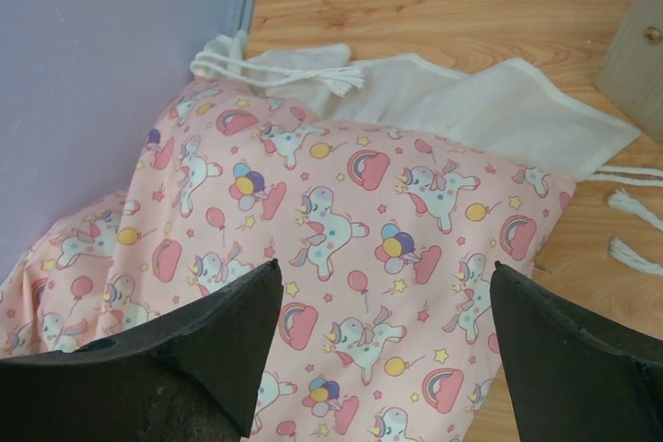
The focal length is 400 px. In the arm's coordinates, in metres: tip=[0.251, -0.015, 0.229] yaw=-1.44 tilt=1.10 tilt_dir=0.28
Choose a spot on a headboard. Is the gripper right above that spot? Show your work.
Headboard: pixel (90, 66)
Spot straight below the gripper: (441, 286)
Offset right in the image ≈ -0.299 m
Offset up in the image ≈ 0.189 m
Image right, in the arm's axes = (cos(yaw), sin(yaw)) = (cos(-1.44), sin(-1.44)) = (0.130, -0.991)
Image up, in the arm's axes = (-sin(yaw), cos(yaw)) = (0.991, 0.130)
Move = offset right * image right + offset up * image up = -0.299 * (0.130, -0.991) + 0.189 * (0.991, 0.130) = (0.148, 0.321) m
Target = tip + move = (0.251, -0.015) + (0.148, 0.321) = (0.399, 0.306) m
Length of the move = sqrt(0.148^2 + 0.321^2) = 0.353 m
Lined up (within 0.02 m)? 0.353 >= 0.02, so no
